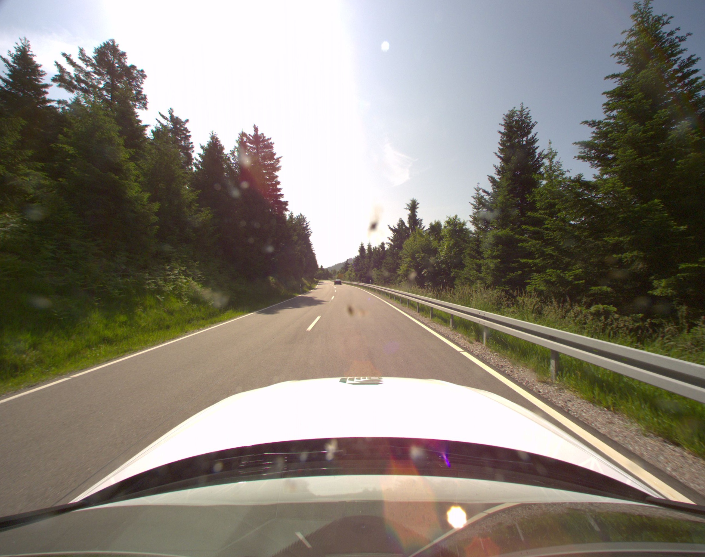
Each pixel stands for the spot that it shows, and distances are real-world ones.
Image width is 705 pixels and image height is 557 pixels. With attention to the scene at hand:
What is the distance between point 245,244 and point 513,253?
20.4m

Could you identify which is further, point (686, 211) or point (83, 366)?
point (686, 211)

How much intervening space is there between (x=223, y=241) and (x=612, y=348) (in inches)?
964

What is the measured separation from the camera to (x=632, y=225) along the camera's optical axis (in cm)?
863

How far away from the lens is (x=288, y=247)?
129 ft

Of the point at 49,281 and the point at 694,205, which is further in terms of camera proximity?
the point at 694,205

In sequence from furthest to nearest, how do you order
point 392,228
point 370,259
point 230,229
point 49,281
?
point 370,259 > point 392,228 > point 230,229 > point 49,281

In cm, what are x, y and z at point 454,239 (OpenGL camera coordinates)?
(1099, 423, -3001)

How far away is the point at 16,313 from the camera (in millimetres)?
6490

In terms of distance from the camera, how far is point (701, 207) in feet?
27.9

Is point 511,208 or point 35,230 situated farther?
point 511,208

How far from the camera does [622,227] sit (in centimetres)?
927

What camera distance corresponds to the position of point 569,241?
38.0 ft

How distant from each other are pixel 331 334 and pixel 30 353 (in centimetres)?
670

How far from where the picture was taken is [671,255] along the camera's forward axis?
899 centimetres

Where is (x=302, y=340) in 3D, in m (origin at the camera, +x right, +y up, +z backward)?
(-1.38, -1.58, -6.60)

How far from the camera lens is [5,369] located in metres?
5.44

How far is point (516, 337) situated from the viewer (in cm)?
500

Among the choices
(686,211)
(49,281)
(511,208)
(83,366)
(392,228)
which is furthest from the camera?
(392,228)

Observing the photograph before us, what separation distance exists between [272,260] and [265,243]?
255 inches

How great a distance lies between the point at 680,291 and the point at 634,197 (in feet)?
15.1

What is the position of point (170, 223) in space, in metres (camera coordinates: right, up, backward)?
(-13.29, 3.73, -18.73)

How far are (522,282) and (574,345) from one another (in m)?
12.2
